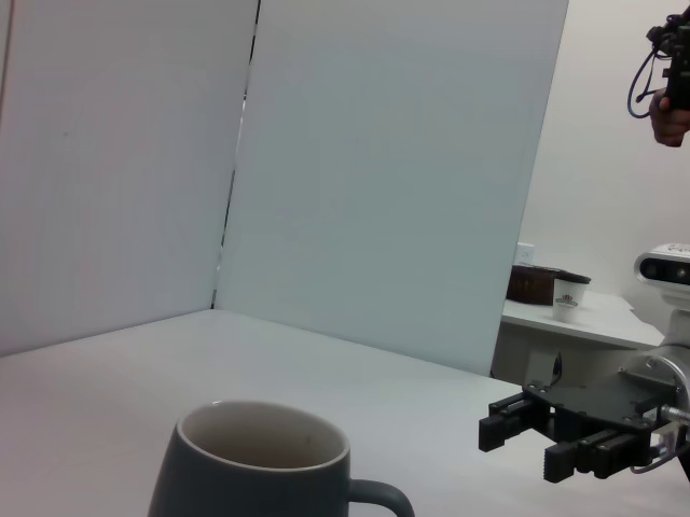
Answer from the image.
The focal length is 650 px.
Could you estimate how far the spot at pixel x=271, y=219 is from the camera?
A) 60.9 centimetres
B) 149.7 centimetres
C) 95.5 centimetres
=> C) 95.5 centimetres
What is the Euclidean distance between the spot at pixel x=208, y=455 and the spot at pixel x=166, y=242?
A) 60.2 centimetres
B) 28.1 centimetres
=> A) 60.2 centimetres
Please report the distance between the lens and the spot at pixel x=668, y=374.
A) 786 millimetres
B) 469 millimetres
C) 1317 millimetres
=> B) 469 millimetres
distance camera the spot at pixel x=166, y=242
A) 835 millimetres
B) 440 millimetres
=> A) 835 millimetres
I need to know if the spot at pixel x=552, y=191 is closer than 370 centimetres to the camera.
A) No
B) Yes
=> B) Yes
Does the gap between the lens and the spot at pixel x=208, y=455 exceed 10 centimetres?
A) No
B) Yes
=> B) Yes
